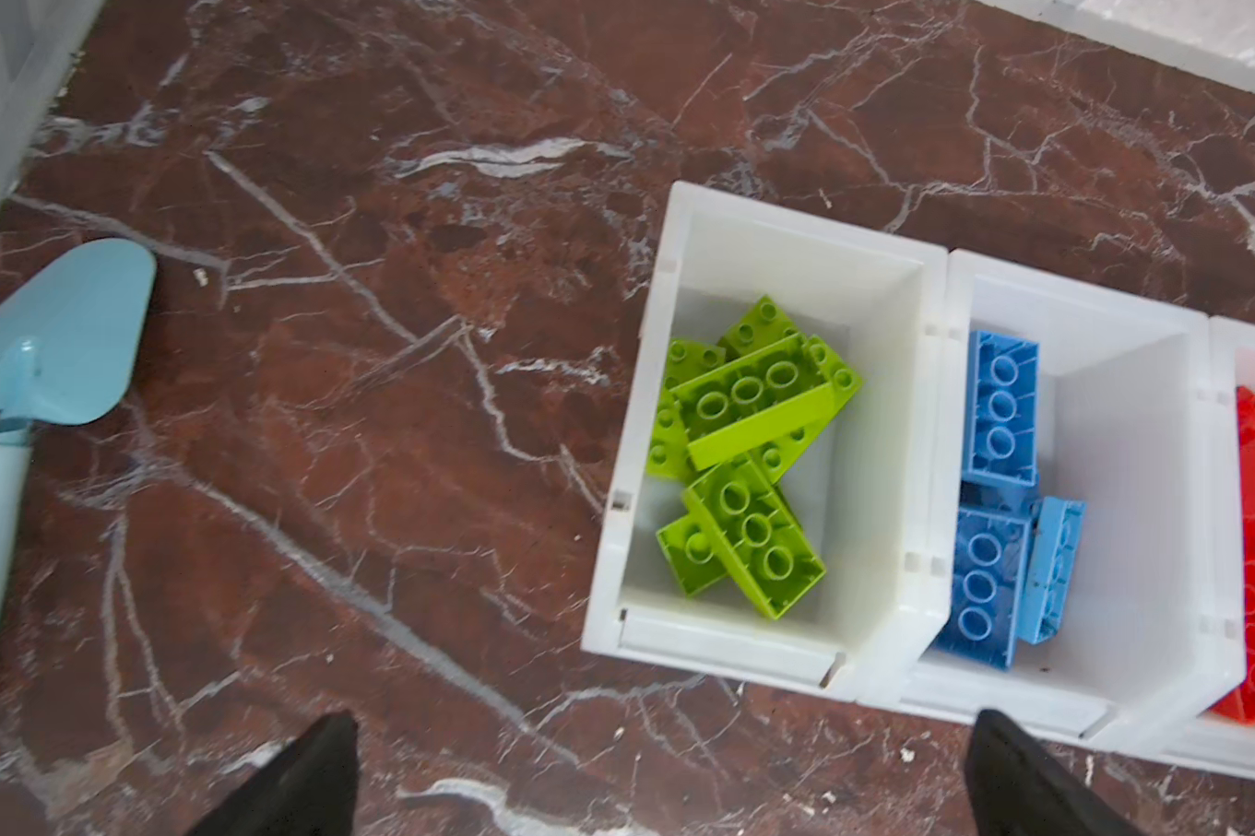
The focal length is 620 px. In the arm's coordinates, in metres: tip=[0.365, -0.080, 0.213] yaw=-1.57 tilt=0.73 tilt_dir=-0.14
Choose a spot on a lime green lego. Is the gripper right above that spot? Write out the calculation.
Lime green lego: at (698, 570)
Going straight down, the gripper lands at: (606, 639)
Offset right in the image ≈ 0.044 m
Offset up in the image ≈ 0.025 m
Image right, in the arm's axes = (cos(yaw), sin(yaw)) = (cos(-1.57), sin(-1.57)) = (0.001, -1.000)
Image up, in the arm's axes = (-sin(yaw), cos(yaw)) = (1.000, 0.001)
Move = offset right × image right + offset up × image up = 0.044 × (0.001, -1.000) + 0.025 × (1.000, 0.001) = (0.025, -0.044) m
New position = tip + move = (0.365, -0.080) + (0.025, -0.044) = (0.390, -0.124) m
Distance to move = √(0.025² + (-0.044)²) = 0.051 m
Lined up (within 0.02 m)? 0.051 ≥ 0.02, so no
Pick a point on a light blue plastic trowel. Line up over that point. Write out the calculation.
Light blue plastic trowel: at (41, 366)
Going straight down, the gripper lands at: (606, 639)
Offset right in the image ≈ -0.237 m
Offset up in the image ≈ 0.104 m
Image right, in the arm's axes = (cos(yaw), sin(yaw)) = (cos(-1.57), sin(-1.57)) = (0.001, -1.000)
Image up, in the arm's axes = (-sin(yaw), cos(yaw)) = (1.000, 0.001)
Move = offset right × image right + offset up × image up = -0.237 × (0.001, -1.000) + 0.104 × (1.000, 0.001) = (0.104, 0.237) m
New position = tip + move = (0.365, -0.080) + (0.104, 0.237) = (0.469, 0.157) m
Distance to move = √(0.104² + 0.237²) = 0.259 m
Lined up to begin with (within 0.02 m)? 0.259 ≥ 0.02, so no
